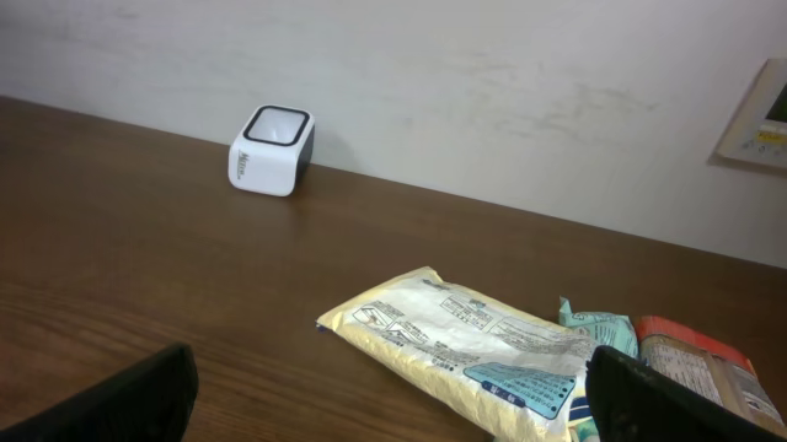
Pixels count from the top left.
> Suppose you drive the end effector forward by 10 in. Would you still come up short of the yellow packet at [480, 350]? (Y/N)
N.
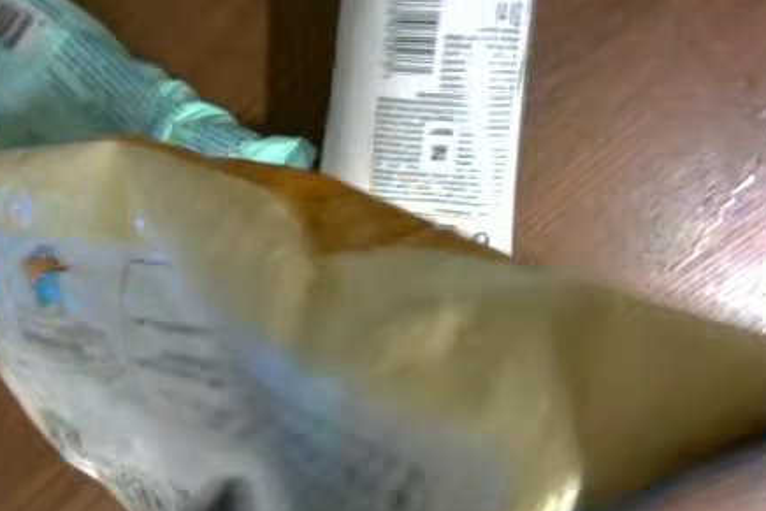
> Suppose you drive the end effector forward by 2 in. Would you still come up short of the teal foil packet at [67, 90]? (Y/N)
Y.
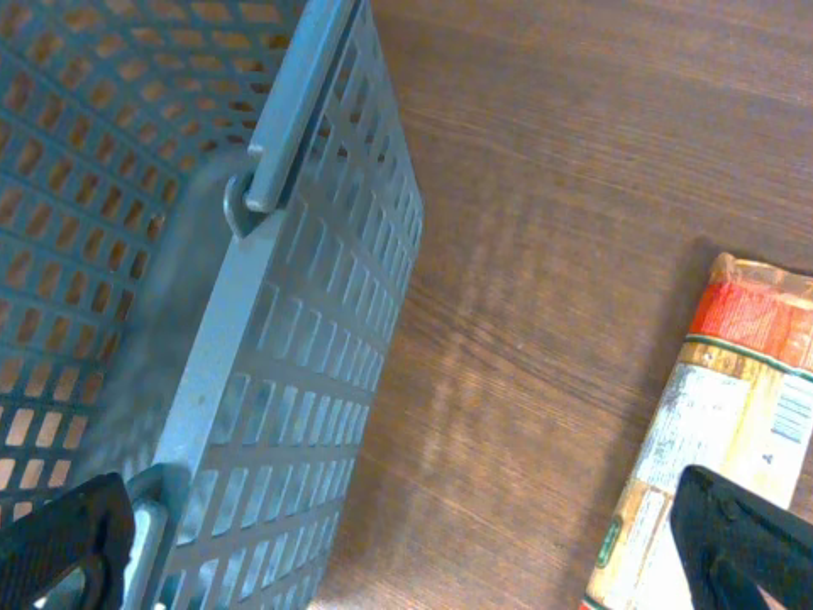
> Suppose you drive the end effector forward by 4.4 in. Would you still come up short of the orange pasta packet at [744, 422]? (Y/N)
Y.
